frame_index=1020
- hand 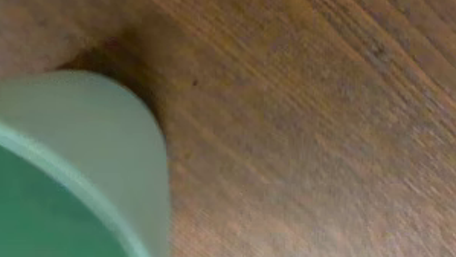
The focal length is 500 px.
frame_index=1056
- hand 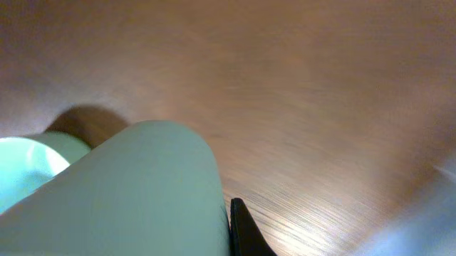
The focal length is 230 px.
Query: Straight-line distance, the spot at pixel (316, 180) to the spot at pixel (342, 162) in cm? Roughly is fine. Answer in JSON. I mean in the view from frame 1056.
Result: {"answer_cm": 3}
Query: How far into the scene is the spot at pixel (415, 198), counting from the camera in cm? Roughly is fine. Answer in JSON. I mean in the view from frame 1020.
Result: {"answer_cm": 16}
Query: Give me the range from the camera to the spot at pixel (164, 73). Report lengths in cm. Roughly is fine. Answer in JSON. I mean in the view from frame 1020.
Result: {"answer_cm": 15}
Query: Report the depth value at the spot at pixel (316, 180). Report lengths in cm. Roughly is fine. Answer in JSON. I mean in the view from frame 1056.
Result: {"answer_cm": 25}
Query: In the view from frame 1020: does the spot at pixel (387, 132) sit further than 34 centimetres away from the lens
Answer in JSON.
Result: {"answer": false}
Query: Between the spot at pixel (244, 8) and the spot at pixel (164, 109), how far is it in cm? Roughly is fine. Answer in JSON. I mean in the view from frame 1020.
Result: {"answer_cm": 4}
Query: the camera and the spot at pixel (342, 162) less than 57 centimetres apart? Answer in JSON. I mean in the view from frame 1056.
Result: {"answer": true}
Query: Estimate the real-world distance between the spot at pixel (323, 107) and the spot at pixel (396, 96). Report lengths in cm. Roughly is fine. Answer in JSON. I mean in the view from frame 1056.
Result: {"answer_cm": 6}
